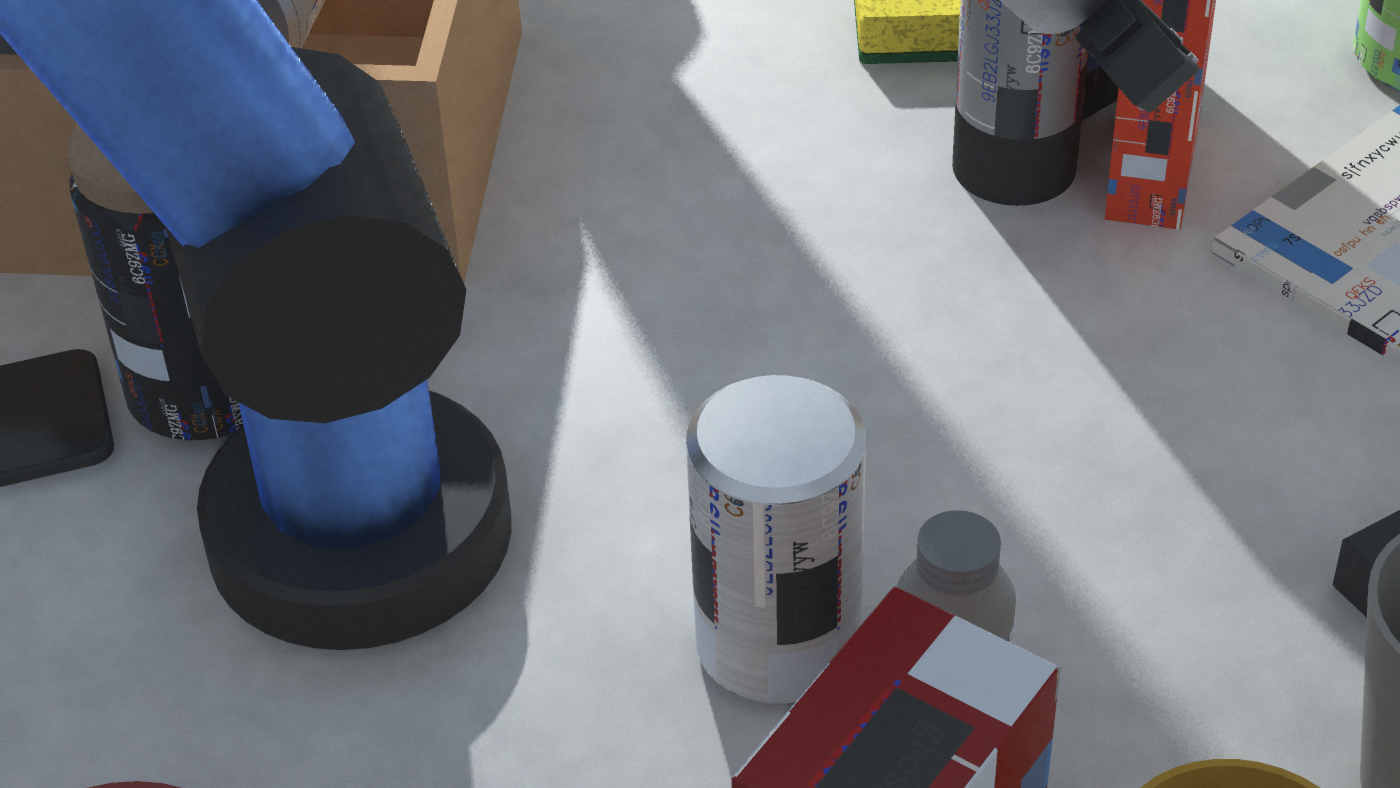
Operator: Estimate depth: the spot at x=675, y=490.
Robot: 106.1 cm
Operator: Compute the depth of the spot at x=659, y=218 in camera coordinates.
Robot: 118.9 cm
Operator: So how far away from us is the can at x=775, y=532 in this picture?
Robot: 90.3 cm
Operator: Distance from camera to the spot at x=1335, y=174 minus distance to the spot at x=337, y=497: what is it?
Robot: 20.8 cm
Operator: does the spot at x=848, y=0 exceed 50 cm in distance from the camera
Reply YES or NO.
Robot: YES
Operator: Quick check: how far is the can at x=775, y=532 from the spot at x=337, y=497?
Robot: 18.4 cm
Operator: i need the depth for the spot at x=269, y=475
Robot: 98.0 cm
